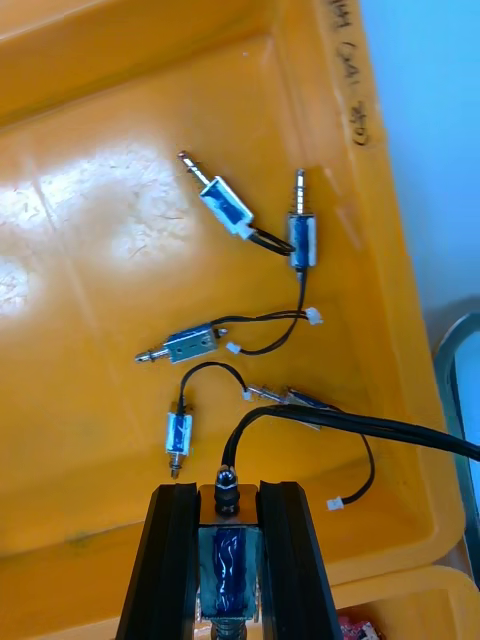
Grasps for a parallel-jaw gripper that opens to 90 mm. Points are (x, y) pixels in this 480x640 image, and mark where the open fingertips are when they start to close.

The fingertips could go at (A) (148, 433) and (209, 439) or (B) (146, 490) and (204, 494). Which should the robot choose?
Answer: A

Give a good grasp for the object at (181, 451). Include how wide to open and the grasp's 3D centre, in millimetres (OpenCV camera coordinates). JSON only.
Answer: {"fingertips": [[151, 429], [207, 432]], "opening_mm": 37, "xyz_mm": [-34, 80, 259]}

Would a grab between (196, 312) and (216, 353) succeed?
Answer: Yes

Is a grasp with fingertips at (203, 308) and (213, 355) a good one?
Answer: Yes

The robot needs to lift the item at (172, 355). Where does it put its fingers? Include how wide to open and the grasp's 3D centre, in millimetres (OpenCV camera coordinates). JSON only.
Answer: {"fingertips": [[192, 315], [209, 355]], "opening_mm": 28, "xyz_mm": [-18, 16, 242]}

